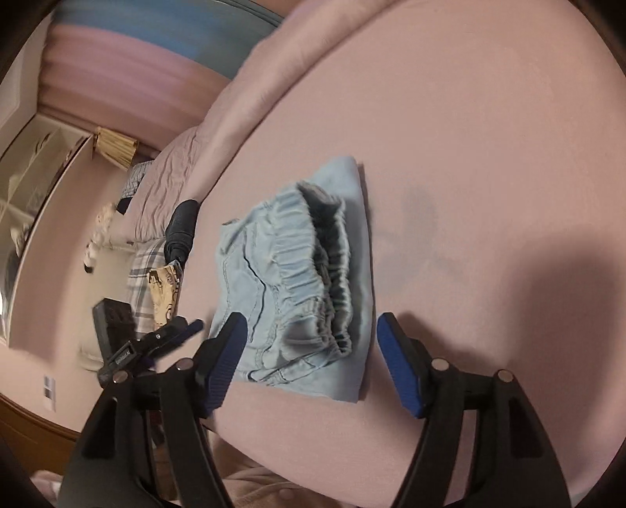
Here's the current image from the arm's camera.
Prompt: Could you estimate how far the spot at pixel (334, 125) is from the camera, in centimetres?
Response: 26.1 centimetres

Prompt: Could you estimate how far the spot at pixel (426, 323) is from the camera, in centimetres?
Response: 12.1 centimetres

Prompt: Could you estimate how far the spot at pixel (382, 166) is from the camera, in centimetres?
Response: 18.2 centimetres

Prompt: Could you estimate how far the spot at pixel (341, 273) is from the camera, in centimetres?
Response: 15.5 centimetres

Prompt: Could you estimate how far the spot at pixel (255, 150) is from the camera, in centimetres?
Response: 47.1 centimetres

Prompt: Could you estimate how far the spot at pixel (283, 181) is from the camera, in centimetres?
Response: 31.4 centimetres

